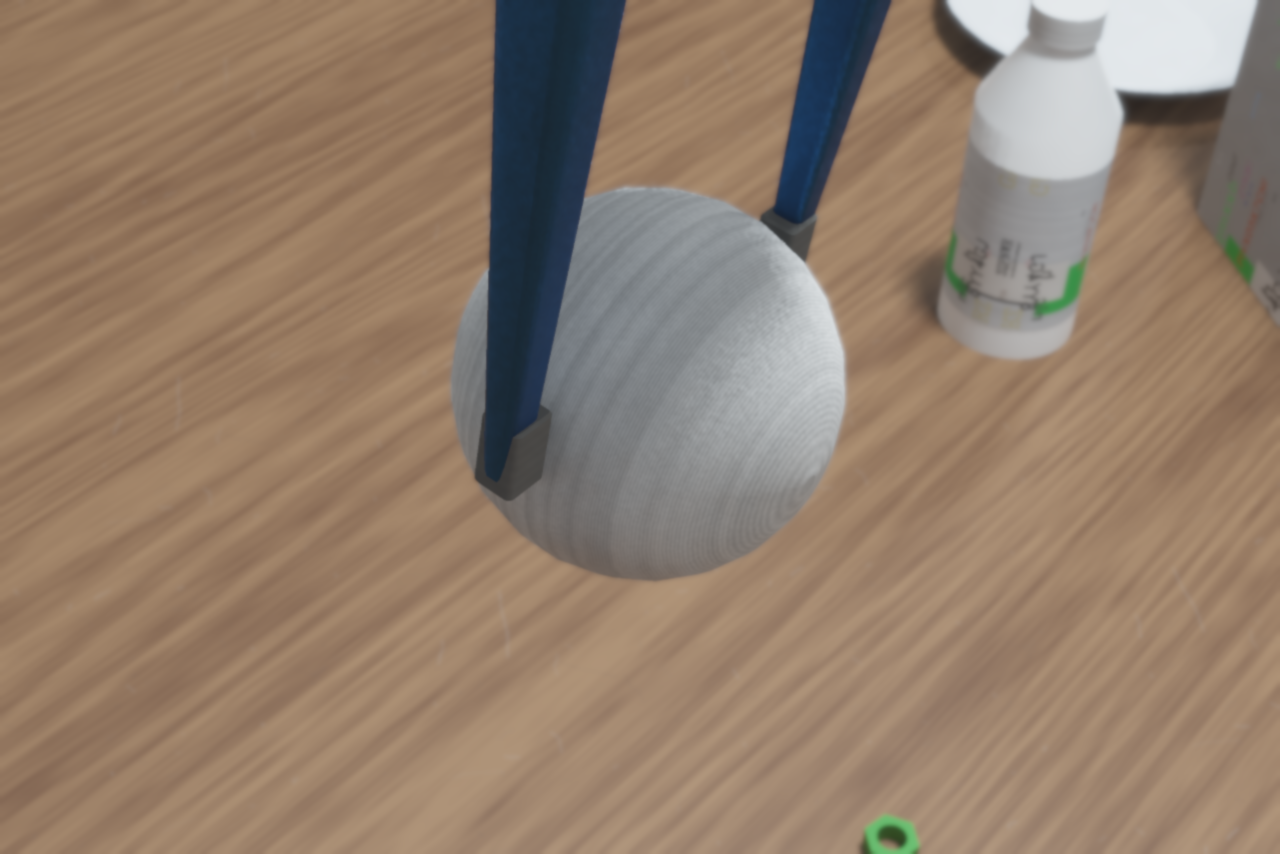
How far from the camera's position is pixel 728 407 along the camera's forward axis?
0.980 ft

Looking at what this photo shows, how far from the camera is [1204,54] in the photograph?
1.023 metres

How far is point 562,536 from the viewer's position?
0.312 metres

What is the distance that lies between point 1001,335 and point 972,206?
6.0 centimetres

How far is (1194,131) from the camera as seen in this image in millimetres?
973

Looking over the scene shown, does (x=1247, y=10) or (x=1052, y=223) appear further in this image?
(x=1247, y=10)

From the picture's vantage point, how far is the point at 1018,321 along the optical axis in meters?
0.817

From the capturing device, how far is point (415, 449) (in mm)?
772

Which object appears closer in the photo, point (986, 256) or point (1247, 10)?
point (986, 256)

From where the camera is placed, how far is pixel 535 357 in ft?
0.916

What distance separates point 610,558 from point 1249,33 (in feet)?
2.079

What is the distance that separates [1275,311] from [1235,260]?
0.132 feet

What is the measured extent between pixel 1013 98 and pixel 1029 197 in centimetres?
4.1

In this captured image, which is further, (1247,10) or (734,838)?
(1247,10)

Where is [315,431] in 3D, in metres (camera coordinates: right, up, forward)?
(-0.130, -0.002, 0.778)

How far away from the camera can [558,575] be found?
2.372ft

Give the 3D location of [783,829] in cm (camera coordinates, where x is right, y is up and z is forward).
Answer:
(4.7, -13.3, 63.9)
